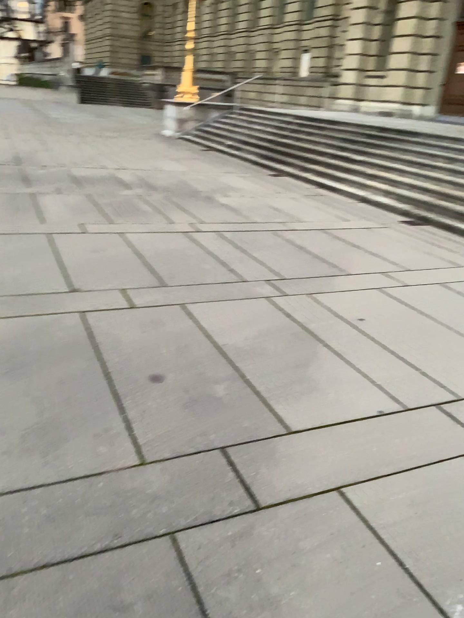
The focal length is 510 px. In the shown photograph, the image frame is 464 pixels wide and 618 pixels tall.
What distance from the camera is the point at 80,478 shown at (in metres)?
2.12

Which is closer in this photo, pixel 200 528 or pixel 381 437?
pixel 200 528

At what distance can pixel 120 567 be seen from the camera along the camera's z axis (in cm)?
174

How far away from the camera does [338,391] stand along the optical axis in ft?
9.84

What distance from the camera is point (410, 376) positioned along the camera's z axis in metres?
3.25

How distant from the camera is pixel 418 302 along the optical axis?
450 centimetres

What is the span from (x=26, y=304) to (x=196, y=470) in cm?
209

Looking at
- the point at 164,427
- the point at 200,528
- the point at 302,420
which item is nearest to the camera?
the point at 200,528

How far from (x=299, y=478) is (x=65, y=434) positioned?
3.58 feet

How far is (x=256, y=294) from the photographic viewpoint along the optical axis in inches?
169

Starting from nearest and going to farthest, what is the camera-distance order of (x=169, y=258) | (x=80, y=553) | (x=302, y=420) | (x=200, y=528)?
(x=80, y=553) < (x=200, y=528) < (x=302, y=420) < (x=169, y=258)

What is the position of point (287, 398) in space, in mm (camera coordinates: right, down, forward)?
(317, 539, 2873)

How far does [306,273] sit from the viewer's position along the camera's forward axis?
494cm

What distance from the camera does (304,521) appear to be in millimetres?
2027

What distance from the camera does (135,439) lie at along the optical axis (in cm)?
239

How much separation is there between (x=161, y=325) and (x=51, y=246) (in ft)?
6.39

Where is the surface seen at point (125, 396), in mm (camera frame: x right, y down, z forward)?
(-560, 498, 2723)

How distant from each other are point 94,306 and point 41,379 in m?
1.04

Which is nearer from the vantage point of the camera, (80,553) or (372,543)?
(80,553)

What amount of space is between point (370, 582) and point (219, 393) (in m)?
1.28

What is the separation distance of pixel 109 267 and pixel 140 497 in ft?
9.15

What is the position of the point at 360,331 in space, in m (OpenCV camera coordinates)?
(0.96, 0.21, 3.82)

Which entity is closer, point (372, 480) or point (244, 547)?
point (244, 547)
